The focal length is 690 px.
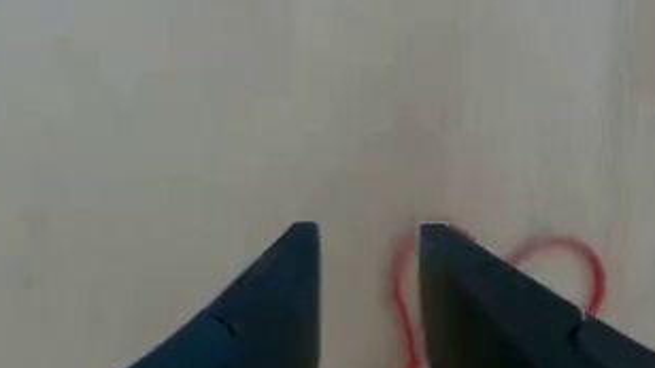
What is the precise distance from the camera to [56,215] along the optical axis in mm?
198

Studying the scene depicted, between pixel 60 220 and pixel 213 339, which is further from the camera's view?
pixel 60 220

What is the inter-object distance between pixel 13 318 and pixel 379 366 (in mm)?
105

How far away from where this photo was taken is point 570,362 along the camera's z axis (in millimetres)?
66

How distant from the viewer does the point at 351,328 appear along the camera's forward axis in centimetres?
20.0

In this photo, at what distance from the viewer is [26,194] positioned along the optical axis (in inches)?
7.78

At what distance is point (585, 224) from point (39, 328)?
16.1 cm

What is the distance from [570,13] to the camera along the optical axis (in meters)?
0.212

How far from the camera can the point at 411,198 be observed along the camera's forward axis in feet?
0.670

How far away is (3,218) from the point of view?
7.74 inches

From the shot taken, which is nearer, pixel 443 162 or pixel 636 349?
pixel 636 349

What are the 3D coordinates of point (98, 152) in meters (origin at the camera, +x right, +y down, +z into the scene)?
(-0.068, -0.009, 0.200)

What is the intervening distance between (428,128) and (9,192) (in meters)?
0.125

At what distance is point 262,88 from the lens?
204mm

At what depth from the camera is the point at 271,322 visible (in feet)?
0.237

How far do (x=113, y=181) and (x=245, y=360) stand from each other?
14.7 cm

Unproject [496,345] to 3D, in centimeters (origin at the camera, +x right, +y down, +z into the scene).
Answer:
(1.7, 1.7, 7.4)

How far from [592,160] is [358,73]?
0.242 feet

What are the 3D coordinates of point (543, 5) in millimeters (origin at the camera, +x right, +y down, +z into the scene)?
(66, -55, 212)

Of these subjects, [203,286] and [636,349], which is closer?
[636,349]

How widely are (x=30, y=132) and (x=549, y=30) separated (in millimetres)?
160
